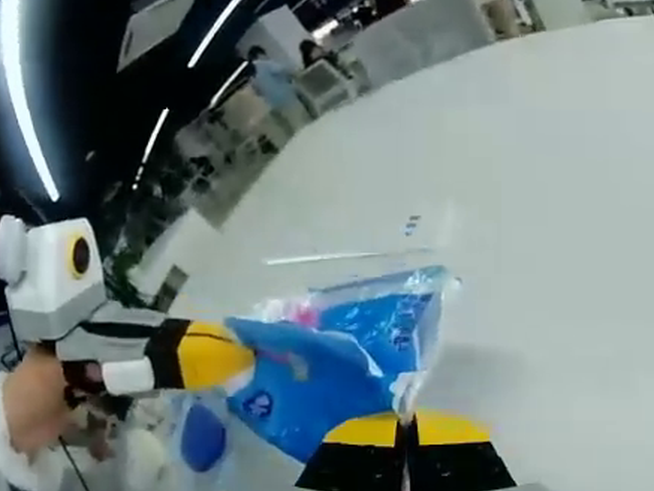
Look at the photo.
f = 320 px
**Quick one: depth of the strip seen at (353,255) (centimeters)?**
32.8 centimeters

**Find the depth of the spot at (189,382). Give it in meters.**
0.158 meters

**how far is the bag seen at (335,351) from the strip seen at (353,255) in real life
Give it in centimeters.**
19.5 centimeters

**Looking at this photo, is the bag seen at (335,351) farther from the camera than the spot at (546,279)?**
No

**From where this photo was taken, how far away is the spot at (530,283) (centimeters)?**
17.0 centimeters

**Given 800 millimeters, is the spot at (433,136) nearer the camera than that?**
Yes

